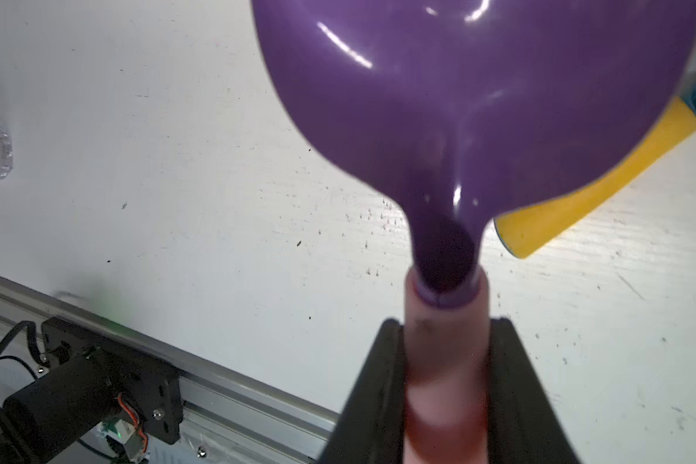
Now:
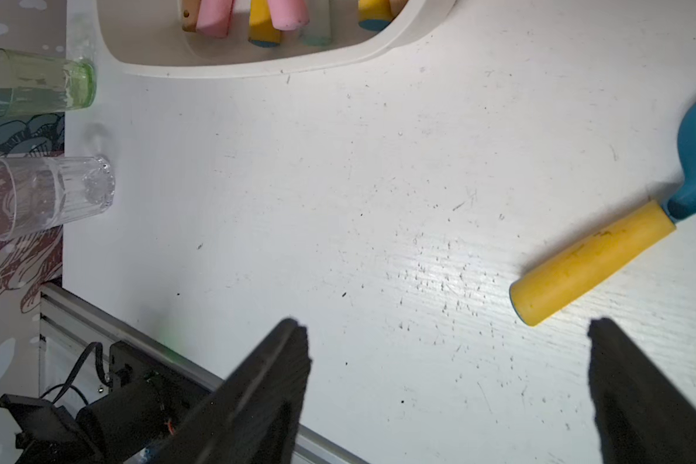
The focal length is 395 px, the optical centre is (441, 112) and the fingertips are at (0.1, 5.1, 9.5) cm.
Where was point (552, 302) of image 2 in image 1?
[546, 230]
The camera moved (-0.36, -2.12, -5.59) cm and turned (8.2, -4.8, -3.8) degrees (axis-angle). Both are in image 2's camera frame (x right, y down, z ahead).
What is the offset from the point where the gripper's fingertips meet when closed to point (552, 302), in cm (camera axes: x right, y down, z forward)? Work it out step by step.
Match in image 1: (546, 230)
Lens distortion: small
Corrected for the turn = (546, 230) rotated by (-8.2, 4.8, 3.8) degrees = (579, 308)
Disparity in x = 579 - 552 = 27 px
Pixels from centre = 579 - 441 = 138 px
Depth = (focal length * move right - pixels from centre * move ahead) / disparity = (395 * (-0.36) - 138 * (-5.59)) / 27 = (-142.2 - (-771.42)) / 27 = 629.22 / 27 = 23.3 cm
Right of the camera ≈ 6.6 cm
Down from the camera ≈ 10.5 cm
Offset = (right, down, depth) - fingertips = (6.6, 10.5, 23.3) - (0.1, 5.1, 9.5) = (6.5, 5.4, 13.8) cm
Between the fingers? no
